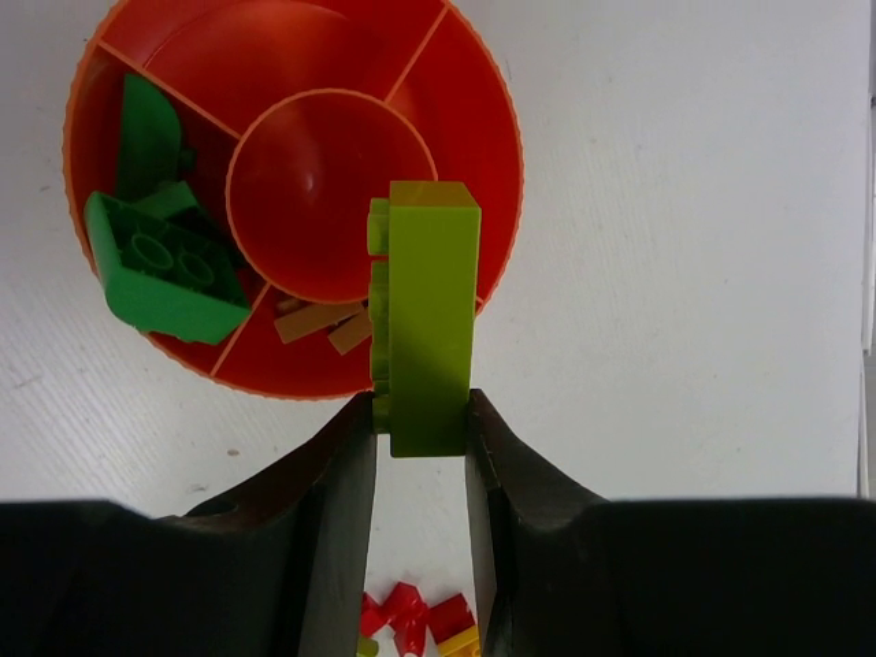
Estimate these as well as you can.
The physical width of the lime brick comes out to 2 cm.
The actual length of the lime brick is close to 7 cm.
